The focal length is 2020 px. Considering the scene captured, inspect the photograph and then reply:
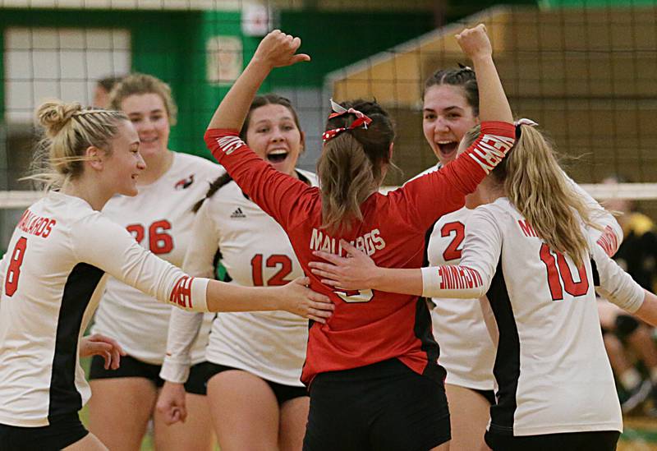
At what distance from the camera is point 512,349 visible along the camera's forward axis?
6160mm

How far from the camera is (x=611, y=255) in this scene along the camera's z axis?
7.15 m

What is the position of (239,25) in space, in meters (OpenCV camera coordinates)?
(-1.15, -2.58, 26.12)

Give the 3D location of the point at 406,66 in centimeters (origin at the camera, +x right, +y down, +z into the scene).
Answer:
(85, -173, 2197)

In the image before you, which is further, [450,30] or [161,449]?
[450,30]

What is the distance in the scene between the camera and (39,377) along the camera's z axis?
647cm

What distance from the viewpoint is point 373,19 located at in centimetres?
2653

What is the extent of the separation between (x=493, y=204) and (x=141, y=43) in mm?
19580

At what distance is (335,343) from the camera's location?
6074mm

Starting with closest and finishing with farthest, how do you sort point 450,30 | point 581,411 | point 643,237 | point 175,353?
1. point 581,411
2. point 175,353
3. point 643,237
4. point 450,30

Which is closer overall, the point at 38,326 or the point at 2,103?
the point at 38,326

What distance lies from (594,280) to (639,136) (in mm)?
12735

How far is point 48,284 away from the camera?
255 inches

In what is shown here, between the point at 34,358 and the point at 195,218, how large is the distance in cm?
228

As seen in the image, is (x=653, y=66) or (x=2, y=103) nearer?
(x=653, y=66)

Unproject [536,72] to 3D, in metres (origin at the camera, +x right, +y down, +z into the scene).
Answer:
(2.12, -1.56, 20.64)

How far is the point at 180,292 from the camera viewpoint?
21.1 ft

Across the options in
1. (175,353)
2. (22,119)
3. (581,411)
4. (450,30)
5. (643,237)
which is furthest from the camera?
(22,119)

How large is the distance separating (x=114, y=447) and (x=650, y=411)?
1011 cm

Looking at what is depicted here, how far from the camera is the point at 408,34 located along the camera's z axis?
87.4 ft

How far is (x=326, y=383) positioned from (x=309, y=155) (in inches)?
701

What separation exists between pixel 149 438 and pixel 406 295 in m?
10.4

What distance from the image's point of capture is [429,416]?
5992 millimetres
